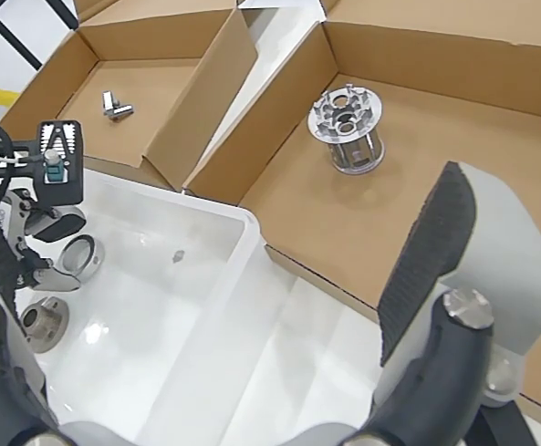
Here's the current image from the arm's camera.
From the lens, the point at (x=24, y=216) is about 37.8 cm away.
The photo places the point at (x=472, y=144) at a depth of 34.1 cm.
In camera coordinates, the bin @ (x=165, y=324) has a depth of 38.1 cm.
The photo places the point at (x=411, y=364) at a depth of 7.9 cm.
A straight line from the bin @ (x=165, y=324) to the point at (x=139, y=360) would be 3.5 cm long.
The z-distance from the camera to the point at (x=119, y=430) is 35.6 cm.
